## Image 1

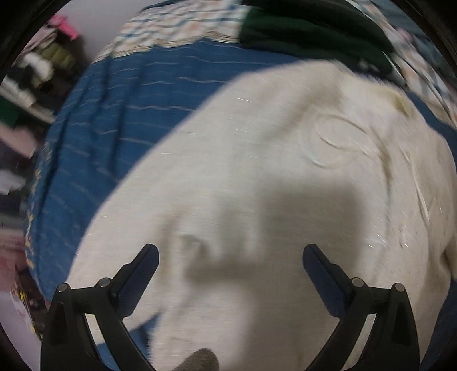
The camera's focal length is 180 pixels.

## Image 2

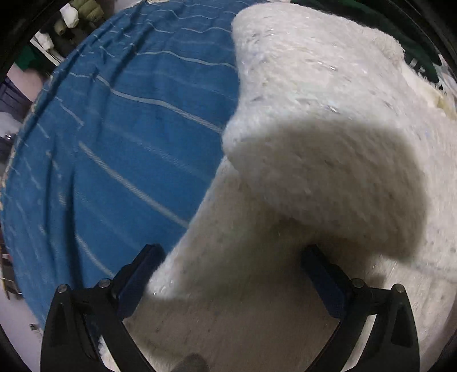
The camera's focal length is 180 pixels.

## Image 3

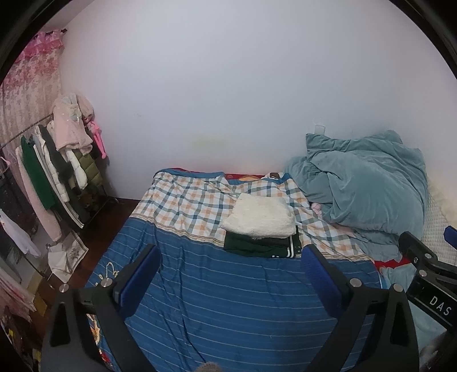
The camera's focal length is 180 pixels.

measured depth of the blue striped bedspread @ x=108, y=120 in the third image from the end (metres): 0.287
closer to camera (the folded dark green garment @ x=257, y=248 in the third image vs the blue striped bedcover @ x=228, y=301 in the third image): blue striped bedcover
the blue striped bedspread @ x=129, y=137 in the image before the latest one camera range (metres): 0.115
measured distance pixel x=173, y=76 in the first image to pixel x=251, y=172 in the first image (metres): 0.266
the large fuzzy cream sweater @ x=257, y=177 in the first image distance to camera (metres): 0.202
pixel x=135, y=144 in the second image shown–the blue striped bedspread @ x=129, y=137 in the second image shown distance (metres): 0.011
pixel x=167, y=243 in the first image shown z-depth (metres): 0.188
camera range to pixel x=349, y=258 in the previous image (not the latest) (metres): 0.086
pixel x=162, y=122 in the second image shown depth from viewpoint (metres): 0.114
